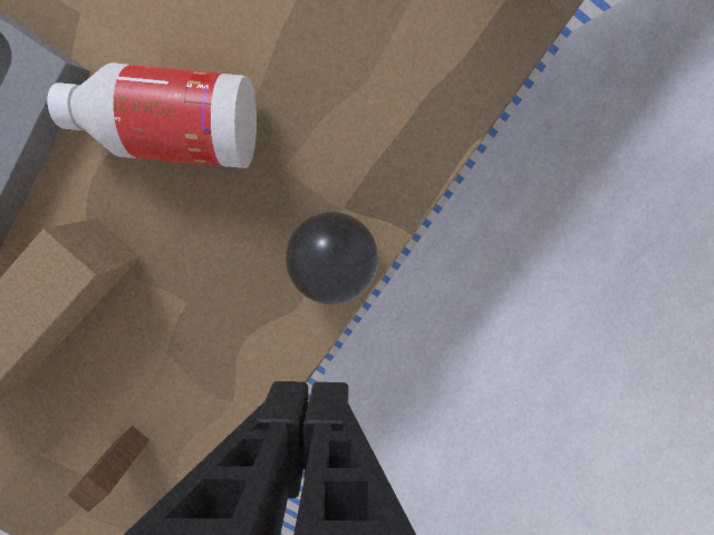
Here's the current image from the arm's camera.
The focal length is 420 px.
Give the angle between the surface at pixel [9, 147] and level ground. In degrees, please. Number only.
0

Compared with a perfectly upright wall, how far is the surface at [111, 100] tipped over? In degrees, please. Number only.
83

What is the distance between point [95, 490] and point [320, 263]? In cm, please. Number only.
25.0

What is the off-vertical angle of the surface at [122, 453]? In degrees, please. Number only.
0

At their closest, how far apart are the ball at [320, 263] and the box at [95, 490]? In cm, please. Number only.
21.3

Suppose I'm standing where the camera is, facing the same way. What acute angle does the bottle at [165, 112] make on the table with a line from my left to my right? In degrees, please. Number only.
5

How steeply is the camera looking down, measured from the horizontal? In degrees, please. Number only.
76

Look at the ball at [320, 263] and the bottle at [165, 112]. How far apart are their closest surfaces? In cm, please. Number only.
5.5

